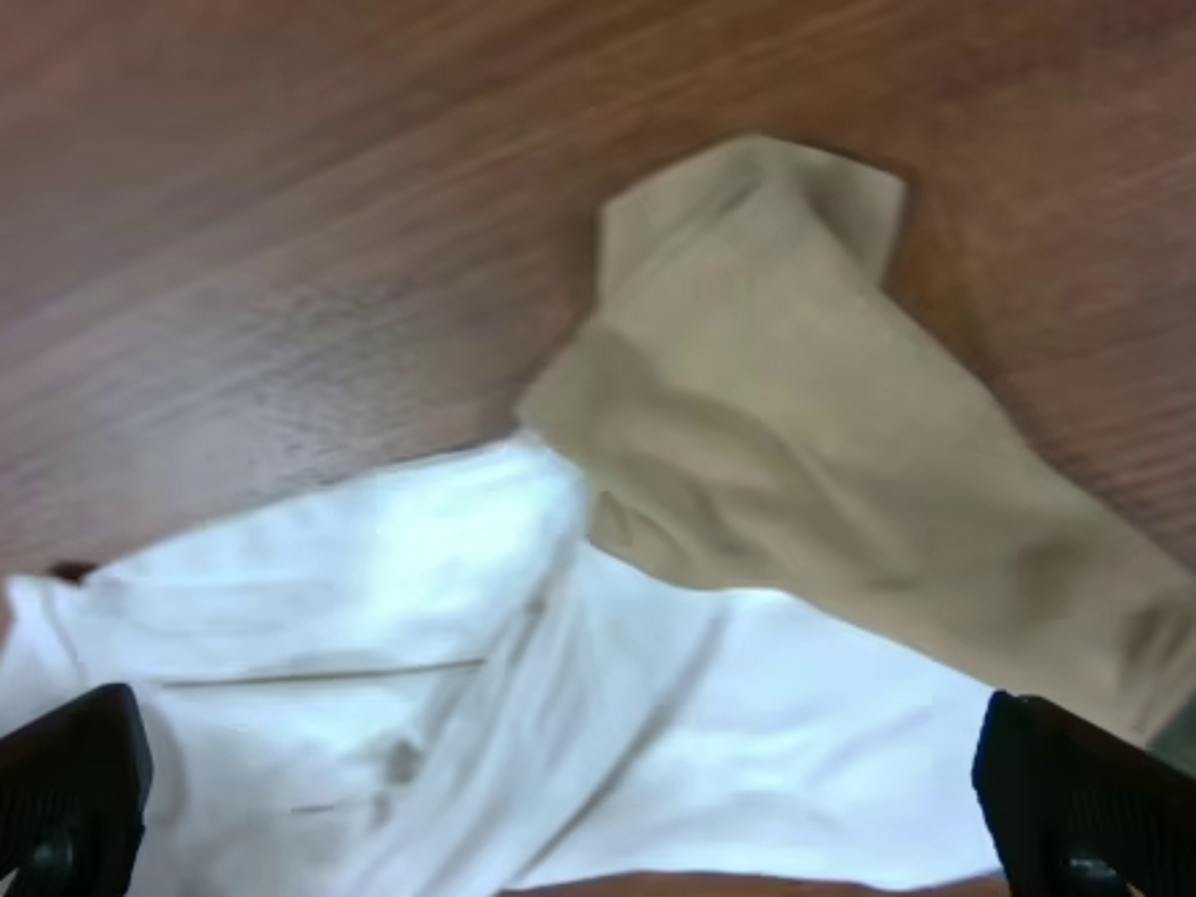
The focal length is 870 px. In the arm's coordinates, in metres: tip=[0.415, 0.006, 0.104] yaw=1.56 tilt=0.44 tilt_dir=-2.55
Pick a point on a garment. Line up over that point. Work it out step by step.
Garment: at (807, 465)
Spot straight below the gripper: (709, 531)
Gap right in the image ≈ 0.022 m
Gap up in the image ≈ 0.016 m
Image right, in the arm's axes = (cos(yaw), sin(yaw)) = (cos(1.56), sin(1.56)) = (0.011, 1.000)
Image up, in the arm's axes = (-sin(yaw), cos(yaw)) = (-1.000, 0.011)
Move = gap right × image right + gap up × image up = 0.022 × (0.011, 1.000) + 0.016 × (-1.000, 0.011) = (-0.016, 0.022) m
Goal = tip + move = (0.415, 0.006) + (-0.016, 0.022) = (0.399, 0.028) m
Length of the move = √((-0.016)² + 0.022²) = 0.027 m
Lined up before the move (within 0.02 m)? 0.027 ≥ 0.02, so no
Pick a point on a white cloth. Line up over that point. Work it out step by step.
White cloth: at (463, 714)
Spot straight below the gripper: (709, 531)
Gap right in the image ≈ -0.062 m
Gap up in the image ≈ -0.052 m
Image right, in the arm's axes = (cos(yaw), sin(yaw)) = (cos(1.56), sin(1.56)) = (0.011, 1.000)
Image up, in the arm's axes = (-sin(yaw), cos(yaw)) = (-1.000, 0.011)
Move = gap right × image right + gap up × image up = -0.062 × (0.011, 1.000) + (-0.052) × (-1.000, 0.011) = (0.051, -0.063) m
Goal = tip + move = (0.415, 0.006) + (0.051, -0.063) = (0.466, -0.057) m
Length of the move = √(0.051² + (-0.063)²) = 0.081 m
Lined up before the move (within 0.02 m)? 0.081 ≥ 0.02, so no
